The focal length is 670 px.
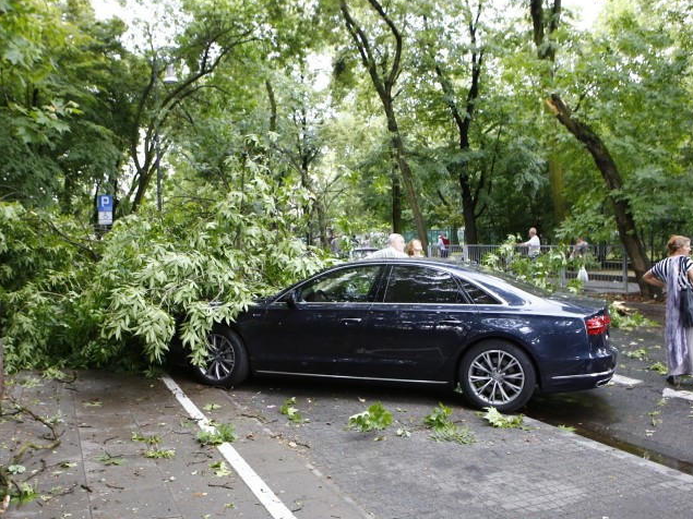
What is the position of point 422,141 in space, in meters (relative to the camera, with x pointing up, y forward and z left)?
(4.81, 27.43, -3.08)

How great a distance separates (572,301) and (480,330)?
105 centimetres

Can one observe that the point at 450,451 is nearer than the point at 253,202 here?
Yes

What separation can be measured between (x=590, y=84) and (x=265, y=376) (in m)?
11.8

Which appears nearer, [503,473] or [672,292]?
[503,473]

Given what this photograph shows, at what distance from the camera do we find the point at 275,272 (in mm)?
8732

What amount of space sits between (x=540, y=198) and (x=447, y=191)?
151 inches

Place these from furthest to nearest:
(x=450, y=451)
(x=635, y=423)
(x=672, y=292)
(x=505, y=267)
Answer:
(x=505, y=267) → (x=672, y=292) → (x=635, y=423) → (x=450, y=451)

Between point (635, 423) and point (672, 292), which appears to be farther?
point (672, 292)

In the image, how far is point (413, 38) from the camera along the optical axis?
71.4 ft

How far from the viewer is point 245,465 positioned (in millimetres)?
5039

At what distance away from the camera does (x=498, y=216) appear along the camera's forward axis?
29.8 metres

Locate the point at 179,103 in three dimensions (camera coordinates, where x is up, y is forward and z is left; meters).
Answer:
(6.03, 25.48, 6.43)

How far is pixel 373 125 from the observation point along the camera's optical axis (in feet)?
109

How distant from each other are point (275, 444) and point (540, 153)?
885 inches

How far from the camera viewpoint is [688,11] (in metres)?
15.3

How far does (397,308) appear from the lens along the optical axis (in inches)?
278

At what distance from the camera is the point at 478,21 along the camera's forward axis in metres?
23.6

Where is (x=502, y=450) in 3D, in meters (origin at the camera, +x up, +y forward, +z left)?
(-1.54, 5.55, -1.25)

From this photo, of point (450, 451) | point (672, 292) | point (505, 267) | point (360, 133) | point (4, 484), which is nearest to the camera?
point (4, 484)

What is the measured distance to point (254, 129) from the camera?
88.6 ft

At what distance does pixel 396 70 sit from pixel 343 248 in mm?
13256

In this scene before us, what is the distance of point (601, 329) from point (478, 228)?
78.8ft
